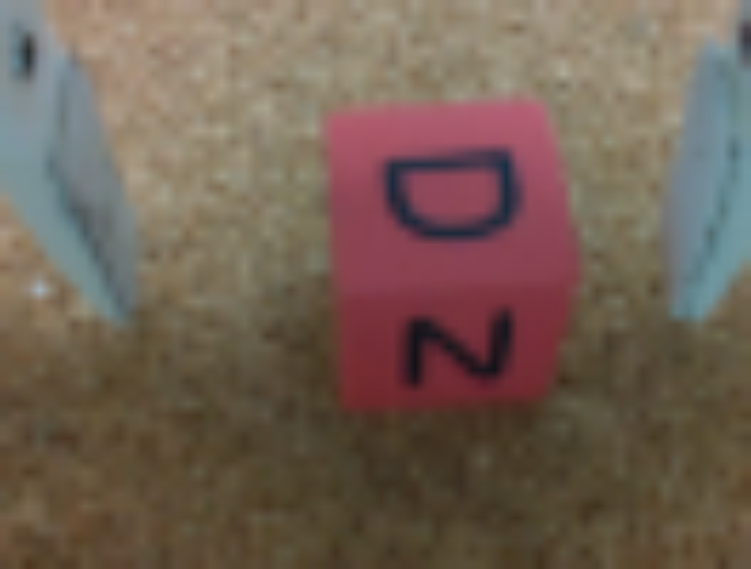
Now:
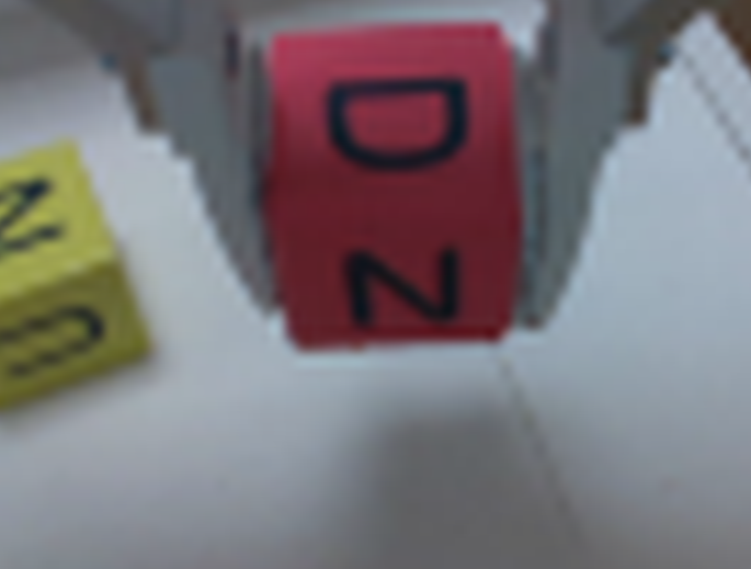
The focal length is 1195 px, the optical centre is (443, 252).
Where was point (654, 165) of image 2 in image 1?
out of view
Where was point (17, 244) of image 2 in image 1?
out of view
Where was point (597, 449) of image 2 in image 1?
out of view
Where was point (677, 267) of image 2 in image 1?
out of view
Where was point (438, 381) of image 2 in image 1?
out of view
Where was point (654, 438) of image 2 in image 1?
out of view
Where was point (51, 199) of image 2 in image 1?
out of view
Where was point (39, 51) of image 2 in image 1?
out of view
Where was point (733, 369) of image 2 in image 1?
out of view
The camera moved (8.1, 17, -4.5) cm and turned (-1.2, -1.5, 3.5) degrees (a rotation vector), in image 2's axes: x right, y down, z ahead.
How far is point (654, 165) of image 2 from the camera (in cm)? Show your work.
In image 1: out of view, so can't triangulate
Depth: about 27.9 cm
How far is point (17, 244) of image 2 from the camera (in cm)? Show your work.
In image 1: out of view, so can't triangulate
Depth: about 22.8 cm
